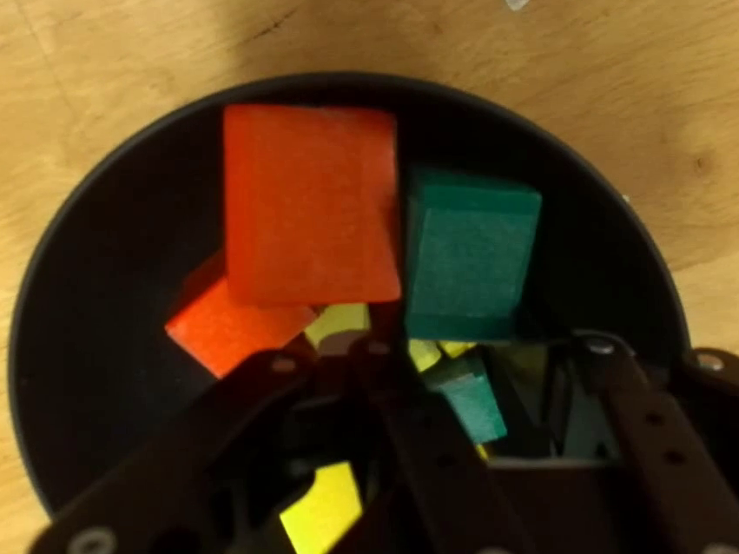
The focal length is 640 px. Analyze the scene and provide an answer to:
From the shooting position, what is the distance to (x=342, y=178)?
153mm

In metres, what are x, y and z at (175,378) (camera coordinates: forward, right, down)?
(0.234, -0.072, 0.037)

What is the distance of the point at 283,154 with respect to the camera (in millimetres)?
150

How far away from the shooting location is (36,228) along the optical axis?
216 millimetres

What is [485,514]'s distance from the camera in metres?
0.08

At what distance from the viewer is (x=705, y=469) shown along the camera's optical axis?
8.8cm

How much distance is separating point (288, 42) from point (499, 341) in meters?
0.11

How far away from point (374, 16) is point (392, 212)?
0.07m

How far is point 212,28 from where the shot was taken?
0.637 ft

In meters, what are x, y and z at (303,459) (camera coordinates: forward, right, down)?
(0.119, -0.012, 0.034)

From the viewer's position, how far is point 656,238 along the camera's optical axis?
0.701 ft

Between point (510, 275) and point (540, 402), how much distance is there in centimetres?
3.1

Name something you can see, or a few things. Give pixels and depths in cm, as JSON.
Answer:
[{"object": "large red-orange block", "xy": [311, 203], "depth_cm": 15.2}, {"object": "green block", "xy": [471, 255], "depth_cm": 15.3}]

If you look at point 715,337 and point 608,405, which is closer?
point 608,405

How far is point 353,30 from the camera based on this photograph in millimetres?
194

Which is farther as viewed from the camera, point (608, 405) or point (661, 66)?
point (661, 66)

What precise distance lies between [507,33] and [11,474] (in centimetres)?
24.3

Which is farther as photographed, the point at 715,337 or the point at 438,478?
the point at 715,337
